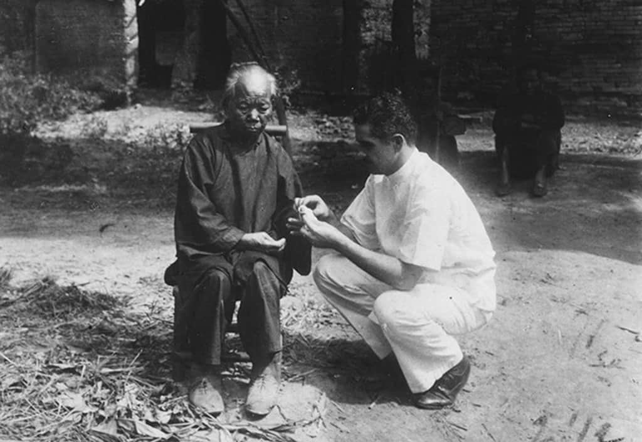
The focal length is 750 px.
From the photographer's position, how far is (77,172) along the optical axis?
8.59 meters

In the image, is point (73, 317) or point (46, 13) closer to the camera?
point (73, 317)

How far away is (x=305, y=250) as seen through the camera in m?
3.62

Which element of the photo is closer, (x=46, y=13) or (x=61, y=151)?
(x=61, y=151)

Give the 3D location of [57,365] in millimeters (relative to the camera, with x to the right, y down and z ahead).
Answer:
(-1302, 710, 3688)

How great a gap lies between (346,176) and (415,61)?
148 centimetres

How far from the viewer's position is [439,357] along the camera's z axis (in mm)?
3521

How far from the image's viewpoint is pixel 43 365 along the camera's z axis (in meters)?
3.69

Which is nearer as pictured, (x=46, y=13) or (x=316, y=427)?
(x=316, y=427)

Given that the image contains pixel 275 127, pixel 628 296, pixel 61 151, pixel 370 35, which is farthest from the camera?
pixel 370 35

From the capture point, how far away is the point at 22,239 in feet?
20.5

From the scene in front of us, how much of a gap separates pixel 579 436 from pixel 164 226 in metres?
4.36

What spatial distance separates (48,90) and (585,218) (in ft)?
26.2

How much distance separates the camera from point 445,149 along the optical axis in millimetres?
8141

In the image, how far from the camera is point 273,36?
12906 mm

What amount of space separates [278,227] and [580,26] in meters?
9.57

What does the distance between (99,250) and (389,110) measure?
3.43m

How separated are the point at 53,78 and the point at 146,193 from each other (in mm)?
4767

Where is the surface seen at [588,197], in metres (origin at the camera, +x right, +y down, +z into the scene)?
(2.69, -0.24, 7.51)

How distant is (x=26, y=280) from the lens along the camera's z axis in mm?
5133

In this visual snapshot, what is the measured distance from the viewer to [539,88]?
828 centimetres

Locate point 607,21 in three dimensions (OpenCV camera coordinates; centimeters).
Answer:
(443, -308, 1153)

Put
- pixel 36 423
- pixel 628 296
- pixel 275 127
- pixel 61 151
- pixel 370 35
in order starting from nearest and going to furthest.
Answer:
pixel 36 423 → pixel 275 127 → pixel 628 296 → pixel 61 151 → pixel 370 35
